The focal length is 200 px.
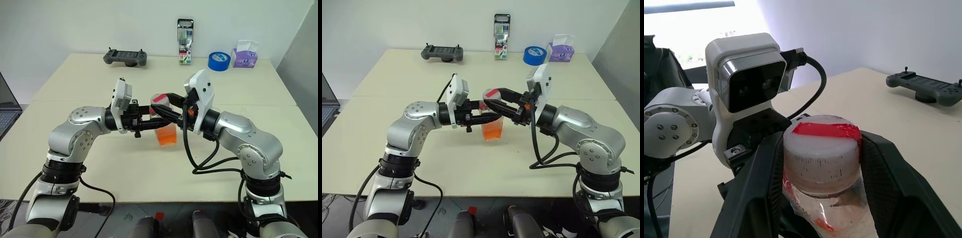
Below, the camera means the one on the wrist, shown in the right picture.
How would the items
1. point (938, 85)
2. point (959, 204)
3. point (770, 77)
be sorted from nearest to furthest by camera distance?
point (770, 77) < point (959, 204) < point (938, 85)

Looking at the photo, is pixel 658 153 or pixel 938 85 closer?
pixel 658 153

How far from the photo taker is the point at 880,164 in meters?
0.068

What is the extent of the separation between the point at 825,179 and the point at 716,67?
0.298 ft

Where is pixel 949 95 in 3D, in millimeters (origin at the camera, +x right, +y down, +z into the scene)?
(367, -59, 472)

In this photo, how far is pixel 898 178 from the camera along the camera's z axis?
61mm

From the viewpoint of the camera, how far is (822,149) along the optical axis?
8.3 centimetres

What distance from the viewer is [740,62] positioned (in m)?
0.115

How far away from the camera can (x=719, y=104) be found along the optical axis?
14.3cm

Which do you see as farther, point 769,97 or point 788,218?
point 769,97

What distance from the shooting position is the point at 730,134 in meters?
0.161

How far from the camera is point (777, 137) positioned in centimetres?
8.7

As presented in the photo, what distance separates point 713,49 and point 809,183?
0.311ft

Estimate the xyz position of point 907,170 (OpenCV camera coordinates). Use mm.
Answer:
(36, 17, 64)

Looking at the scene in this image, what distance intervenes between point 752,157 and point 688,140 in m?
0.177

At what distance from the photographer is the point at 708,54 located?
11.9 cm

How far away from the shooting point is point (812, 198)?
92mm

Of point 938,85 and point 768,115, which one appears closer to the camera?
point 768,115

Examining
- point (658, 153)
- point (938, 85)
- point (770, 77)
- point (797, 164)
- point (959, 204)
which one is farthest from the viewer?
point (938, 85)

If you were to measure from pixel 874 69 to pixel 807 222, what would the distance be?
0.833 metres

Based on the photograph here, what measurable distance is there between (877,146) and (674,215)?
1.199ft

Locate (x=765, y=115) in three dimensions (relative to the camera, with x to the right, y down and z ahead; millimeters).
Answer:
(-29, -3, 168)

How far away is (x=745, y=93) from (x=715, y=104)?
0.092ft
